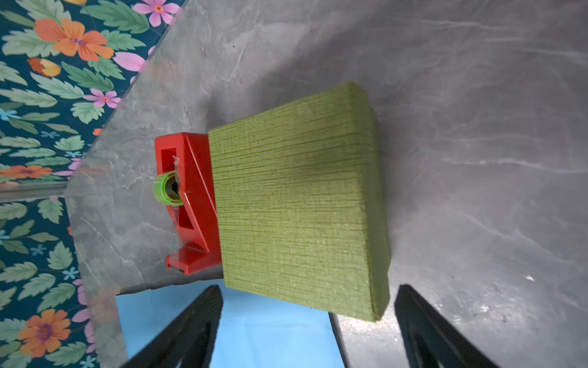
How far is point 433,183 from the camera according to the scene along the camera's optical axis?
16.6 centimetres

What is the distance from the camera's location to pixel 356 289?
12.1 cm

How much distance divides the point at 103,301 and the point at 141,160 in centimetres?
41.4

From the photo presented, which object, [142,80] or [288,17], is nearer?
[288,17]

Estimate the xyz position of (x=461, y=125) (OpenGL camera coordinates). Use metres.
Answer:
(0.116, 0.037, -0.155)

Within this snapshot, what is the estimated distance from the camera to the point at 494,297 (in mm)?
152

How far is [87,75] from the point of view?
382 mm

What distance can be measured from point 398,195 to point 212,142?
0.546ft

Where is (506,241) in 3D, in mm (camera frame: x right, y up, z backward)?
(142, -43, -147)

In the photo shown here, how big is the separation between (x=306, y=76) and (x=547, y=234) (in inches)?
8.83

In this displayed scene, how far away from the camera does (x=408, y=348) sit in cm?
8.3

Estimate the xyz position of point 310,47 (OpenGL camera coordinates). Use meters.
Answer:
(0.003, 0.125, -0.210)

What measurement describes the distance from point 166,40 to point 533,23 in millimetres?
439

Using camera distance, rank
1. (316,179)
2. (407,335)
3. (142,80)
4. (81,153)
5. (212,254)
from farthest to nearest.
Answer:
(81,153)
(142,80)
(212,254)
(316,179)
(407,335)

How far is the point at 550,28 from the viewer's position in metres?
0.13

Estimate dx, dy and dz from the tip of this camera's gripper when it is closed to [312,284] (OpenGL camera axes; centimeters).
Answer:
(0.4, -1.5, -4.1)

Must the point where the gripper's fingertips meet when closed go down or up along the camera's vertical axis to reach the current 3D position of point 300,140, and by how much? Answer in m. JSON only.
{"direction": "up", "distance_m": 0.073}

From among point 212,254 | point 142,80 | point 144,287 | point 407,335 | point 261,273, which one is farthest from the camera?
point 144,287

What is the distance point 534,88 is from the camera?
13.5cm

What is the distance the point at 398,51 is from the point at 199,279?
386mm

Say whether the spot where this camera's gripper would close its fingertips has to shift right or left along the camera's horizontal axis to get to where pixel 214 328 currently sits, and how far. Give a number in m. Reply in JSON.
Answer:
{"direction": "left", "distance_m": 0.040}

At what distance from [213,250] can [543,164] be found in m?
0.30

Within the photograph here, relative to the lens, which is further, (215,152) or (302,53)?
(302,53)

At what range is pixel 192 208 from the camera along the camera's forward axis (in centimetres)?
22.2

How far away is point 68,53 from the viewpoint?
13.39 inches

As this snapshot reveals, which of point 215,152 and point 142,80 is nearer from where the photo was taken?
point 215,152

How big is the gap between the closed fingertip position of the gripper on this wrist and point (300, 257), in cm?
4.5
